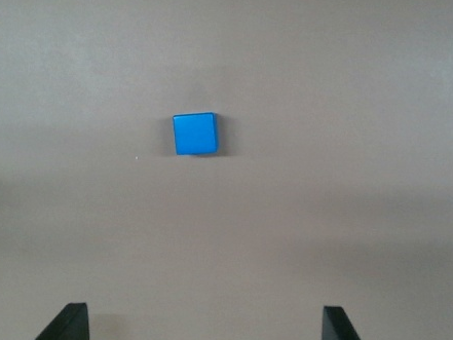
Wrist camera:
> left or right of the jaws: the blue block seen at 195,128
left
> For alignment with the blue block seen at 195,128, how much vertical motion in the tool frame does the gripper need in inches?
up: 3 inches
> How far ahead, along the approach direction, is the blue block seen at 195,128 from the gripper fingers in inches?
around 13 inches
